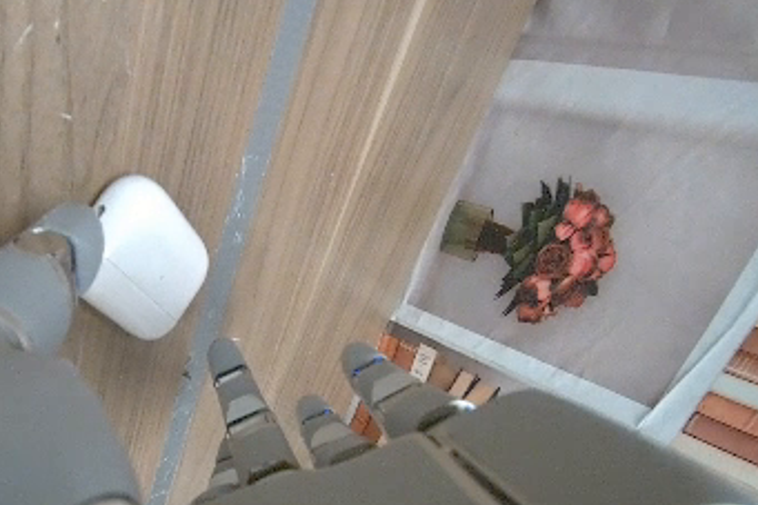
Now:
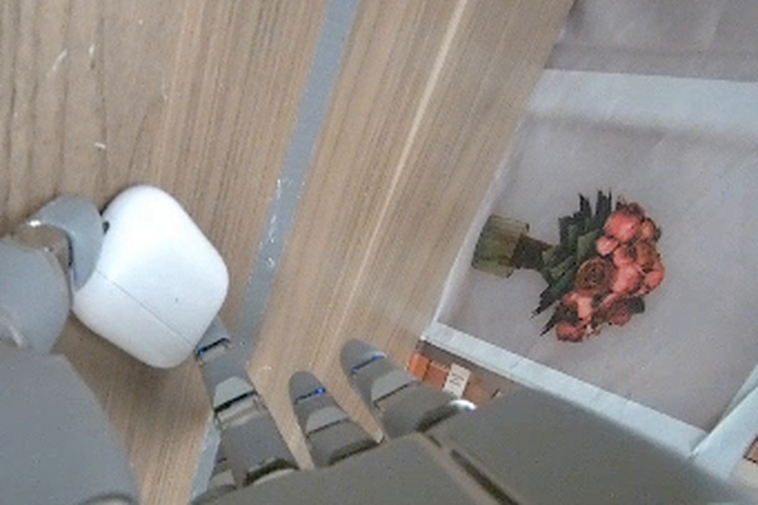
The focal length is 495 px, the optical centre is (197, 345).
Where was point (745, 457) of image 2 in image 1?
[683, 431]
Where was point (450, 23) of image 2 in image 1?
[413, 10]
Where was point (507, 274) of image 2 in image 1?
[473, 258]
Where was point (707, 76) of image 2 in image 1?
[660, 70]
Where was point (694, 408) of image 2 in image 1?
[640, 385]
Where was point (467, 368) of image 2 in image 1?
[434, 348]
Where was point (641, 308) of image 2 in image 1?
[594, 291]
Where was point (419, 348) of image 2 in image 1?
[389, 329]
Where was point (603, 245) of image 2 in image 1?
[561, 231]
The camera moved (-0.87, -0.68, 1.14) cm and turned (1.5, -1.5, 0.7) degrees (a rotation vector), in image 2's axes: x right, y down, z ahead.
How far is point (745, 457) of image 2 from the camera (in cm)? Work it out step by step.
Match in image 1: (683, 431)
Lens distortion: small, but non-square pixels can throw off triangulation
Depth ≈ 31.2 cm
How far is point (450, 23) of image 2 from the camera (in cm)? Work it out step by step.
Match in image 1: (413, 10)
Lens distortion: small, but non-square pixels can throw off triangulation
Depth ≈ 23.9 cm
